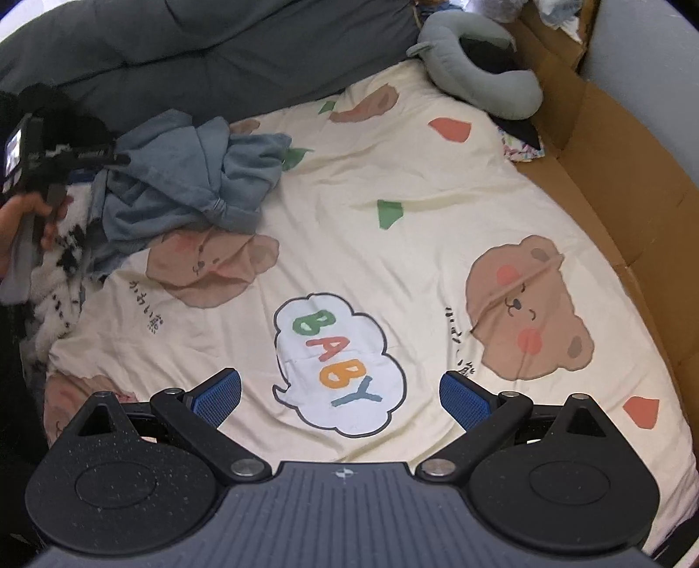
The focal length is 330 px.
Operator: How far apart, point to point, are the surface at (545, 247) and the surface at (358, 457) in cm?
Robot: About 37.3 cm
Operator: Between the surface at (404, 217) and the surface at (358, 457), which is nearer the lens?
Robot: The surface at (358, 457)
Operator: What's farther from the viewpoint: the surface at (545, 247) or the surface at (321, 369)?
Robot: The surface at (545, 247)
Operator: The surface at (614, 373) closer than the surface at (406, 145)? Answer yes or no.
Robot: Yes
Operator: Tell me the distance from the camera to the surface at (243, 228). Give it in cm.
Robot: About 42.5 cm
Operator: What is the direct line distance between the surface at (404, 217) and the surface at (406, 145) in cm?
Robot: About 15.6 cm
